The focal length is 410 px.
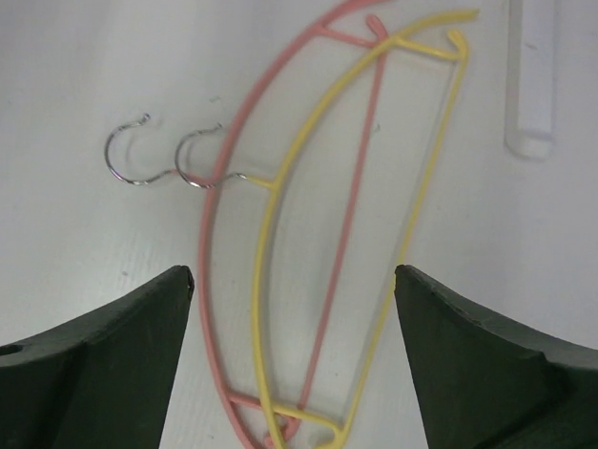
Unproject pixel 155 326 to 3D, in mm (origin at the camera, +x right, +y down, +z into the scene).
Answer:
(-39, 27, 111)

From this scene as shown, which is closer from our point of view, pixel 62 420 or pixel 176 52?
pixel 62 420

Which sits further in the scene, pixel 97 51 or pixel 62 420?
pixel 97 51

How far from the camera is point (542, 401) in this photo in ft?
0.199

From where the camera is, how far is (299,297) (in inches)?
12.93

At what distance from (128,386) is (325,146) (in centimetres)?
28.1

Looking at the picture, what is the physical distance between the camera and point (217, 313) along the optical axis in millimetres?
322

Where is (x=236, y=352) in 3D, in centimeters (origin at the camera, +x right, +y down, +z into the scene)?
(-4.9, 9.9, 31.9)

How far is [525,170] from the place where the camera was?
0.358 meters

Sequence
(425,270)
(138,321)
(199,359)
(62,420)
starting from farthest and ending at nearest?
(425,270), (199,359), (138,321), (62,420)

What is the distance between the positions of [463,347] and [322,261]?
0.246 m

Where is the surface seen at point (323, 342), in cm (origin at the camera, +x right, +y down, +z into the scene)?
(2.0, 9.3, 32.5)

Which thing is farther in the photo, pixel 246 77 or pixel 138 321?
pixel 246 77

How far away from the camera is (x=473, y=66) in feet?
1.206

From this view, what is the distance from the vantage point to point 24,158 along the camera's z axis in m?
0.327

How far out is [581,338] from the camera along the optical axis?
0.342 meters

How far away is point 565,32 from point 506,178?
152 mm

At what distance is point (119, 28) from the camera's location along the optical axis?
34.8cm

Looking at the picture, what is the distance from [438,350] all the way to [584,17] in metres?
0.424

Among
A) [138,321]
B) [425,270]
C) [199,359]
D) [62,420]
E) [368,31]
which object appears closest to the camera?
[62,420]

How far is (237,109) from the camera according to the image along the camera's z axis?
1.134 feet

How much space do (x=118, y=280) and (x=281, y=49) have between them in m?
0.235

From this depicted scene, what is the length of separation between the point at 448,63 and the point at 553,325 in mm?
241
